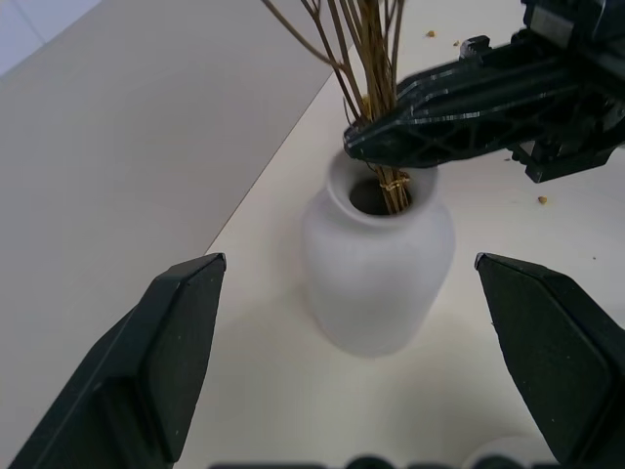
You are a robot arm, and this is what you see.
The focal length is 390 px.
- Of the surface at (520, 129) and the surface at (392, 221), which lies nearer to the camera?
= surface at (520, 129)
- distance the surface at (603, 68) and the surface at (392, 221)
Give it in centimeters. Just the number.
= 8.7
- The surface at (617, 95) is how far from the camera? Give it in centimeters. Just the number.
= 10.5
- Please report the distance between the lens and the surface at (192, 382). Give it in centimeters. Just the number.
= 7.9
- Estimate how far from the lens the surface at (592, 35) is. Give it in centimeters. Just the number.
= 10.7
